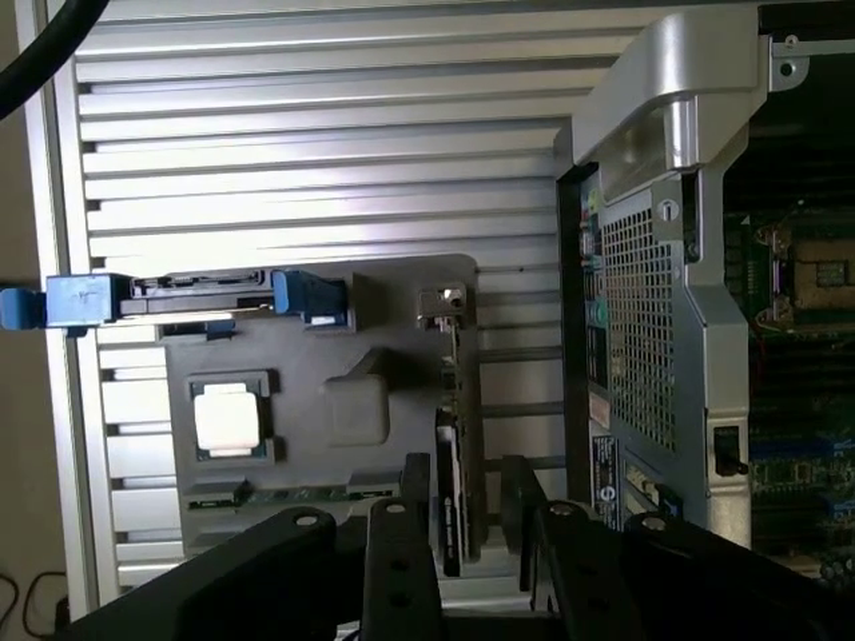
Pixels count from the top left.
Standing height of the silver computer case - 17 cm.
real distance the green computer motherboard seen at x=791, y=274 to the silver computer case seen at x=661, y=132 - 20 cm.
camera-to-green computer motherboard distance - 35 cm.
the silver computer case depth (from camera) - 21 cm.
